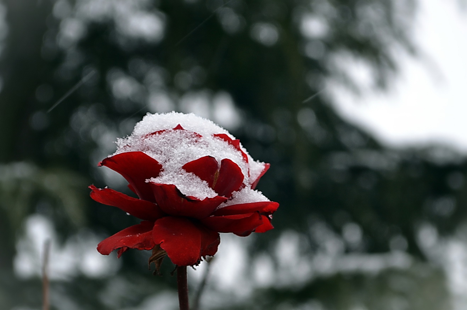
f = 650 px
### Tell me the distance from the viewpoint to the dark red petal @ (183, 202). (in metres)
0.289

